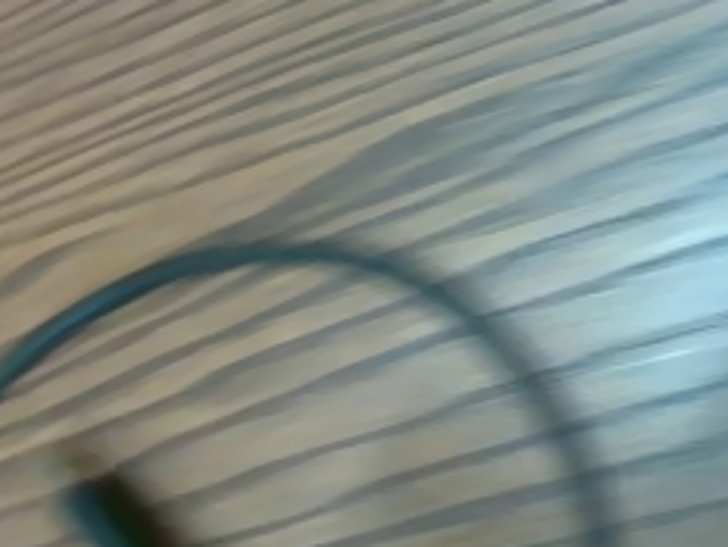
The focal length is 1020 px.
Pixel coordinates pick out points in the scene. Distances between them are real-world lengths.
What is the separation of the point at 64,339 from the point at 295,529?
0.213ft

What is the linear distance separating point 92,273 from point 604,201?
10.6cm

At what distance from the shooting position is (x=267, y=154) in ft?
0.64

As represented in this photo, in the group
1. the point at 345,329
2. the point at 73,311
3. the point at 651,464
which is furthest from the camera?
the point at 73,311

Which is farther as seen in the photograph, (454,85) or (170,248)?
(170,248)

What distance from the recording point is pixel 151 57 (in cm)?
20.8

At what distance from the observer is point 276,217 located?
193 millimetres

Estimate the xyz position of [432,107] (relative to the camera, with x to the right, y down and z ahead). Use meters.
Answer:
(0.012, -0.029, 0.181)

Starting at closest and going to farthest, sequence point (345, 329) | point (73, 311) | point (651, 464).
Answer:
point (651, 464), point (345, 329), point (73, 311)

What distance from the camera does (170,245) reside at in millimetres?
203

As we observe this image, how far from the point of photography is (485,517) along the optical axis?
0.565 feet

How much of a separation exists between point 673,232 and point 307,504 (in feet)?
0.27

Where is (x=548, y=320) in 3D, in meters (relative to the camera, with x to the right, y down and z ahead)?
(0.031, 0.008, 0.170)

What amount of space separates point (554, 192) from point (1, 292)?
0.12 meters

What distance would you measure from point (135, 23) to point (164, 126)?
22 millimetres

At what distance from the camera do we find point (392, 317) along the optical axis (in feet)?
0.60

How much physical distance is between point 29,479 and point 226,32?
3.99 inches

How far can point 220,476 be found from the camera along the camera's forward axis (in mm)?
195

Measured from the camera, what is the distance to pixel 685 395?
0.524ft

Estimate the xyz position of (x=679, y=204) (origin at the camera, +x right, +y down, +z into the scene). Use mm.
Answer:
(51, -11, 162)

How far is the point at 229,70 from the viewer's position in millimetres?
200

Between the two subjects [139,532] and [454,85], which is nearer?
[454,85]
